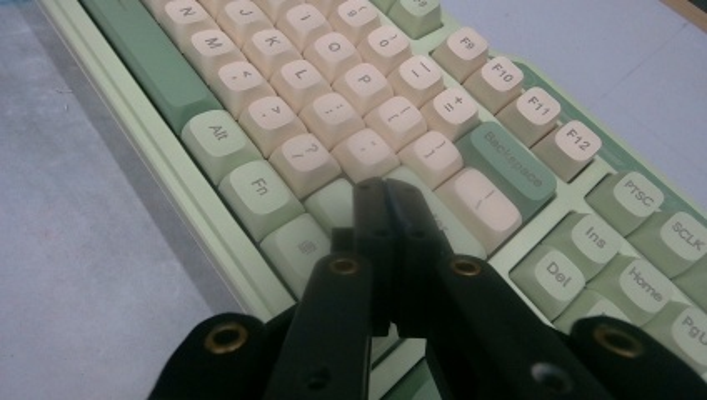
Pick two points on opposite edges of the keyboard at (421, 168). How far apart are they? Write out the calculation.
Physical size ~ 20.6 cm
Opposite edges: (126, 130), (690, 204)
Size in the image = sqrt((690 - 126)**2 + (204 - 130)**2) = 569 px
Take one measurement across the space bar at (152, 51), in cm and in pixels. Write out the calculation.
Physical size ~ 1.7 cm
Opposite edges: (129, 69), (169, 39)
Size in the image = sqrt((169 - 129)**2 + (69 - 39)**2) = 50 px
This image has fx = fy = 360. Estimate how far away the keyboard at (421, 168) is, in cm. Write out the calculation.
Depth = focal length * physical size / size in the image = 360 * 20.6 / 569 = 13.0 cm
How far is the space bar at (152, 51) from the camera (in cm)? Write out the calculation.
Depth = focal length * physical size / size in the image = 360 * 1.7 / 50 = 12.2 cm
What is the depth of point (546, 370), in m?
0.05
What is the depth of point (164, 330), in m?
0.11
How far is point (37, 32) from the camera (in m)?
0.15
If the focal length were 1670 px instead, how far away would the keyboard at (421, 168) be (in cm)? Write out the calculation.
Depth = focal length * physical size / size in the image = 1670 * 20.6 / 569 = 60.5 cm
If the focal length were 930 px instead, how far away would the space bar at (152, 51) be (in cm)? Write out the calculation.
Depth = focal length * physical size / size in the image = 930 * 1.7 / 50 = 31.6 cm
